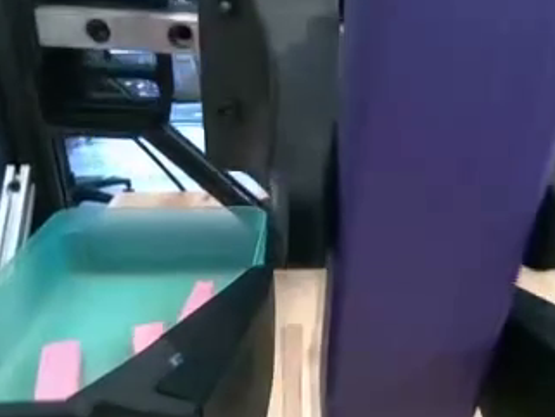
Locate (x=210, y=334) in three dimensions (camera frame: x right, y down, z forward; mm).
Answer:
(-9, 17, 76)

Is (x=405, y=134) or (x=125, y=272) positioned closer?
(x=405, y=134)

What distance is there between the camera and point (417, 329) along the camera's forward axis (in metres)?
0.079

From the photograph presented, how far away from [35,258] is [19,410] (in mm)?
464

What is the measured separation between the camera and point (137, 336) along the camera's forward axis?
1.386ft

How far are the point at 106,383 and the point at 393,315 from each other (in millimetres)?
38

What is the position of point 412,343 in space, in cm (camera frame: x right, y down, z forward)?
(2.0, 2.0, 8.1)

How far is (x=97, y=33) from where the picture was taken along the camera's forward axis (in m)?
0.145

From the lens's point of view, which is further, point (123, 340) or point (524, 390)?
point (123, 340)

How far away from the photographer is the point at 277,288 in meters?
0.507

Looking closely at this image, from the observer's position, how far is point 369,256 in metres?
0.073

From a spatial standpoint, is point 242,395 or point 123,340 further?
point 123,340

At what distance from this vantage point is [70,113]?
16.1cm

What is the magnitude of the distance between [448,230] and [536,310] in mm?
25

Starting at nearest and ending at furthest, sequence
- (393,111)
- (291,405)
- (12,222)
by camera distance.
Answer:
(393,111) → (291,405) → (12,222)

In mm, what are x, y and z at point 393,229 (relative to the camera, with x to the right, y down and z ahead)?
(15, 3, 70)

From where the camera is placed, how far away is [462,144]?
6.4cm

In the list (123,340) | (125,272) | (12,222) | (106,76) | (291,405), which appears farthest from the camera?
(125,272)

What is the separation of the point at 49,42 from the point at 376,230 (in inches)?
4.50

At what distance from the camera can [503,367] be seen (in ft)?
0.273

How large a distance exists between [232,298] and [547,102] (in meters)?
0.054

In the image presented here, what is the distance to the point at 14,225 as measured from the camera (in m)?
0.490
